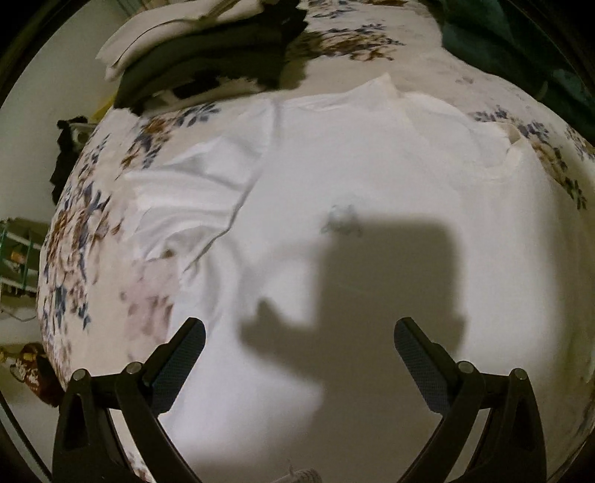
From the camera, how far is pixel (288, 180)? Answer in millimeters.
about 190mm

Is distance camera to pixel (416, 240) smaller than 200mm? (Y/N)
Y

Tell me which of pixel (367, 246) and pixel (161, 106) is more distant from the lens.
pixel (161, 106)

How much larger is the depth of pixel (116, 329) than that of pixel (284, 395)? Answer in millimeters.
about 49mm

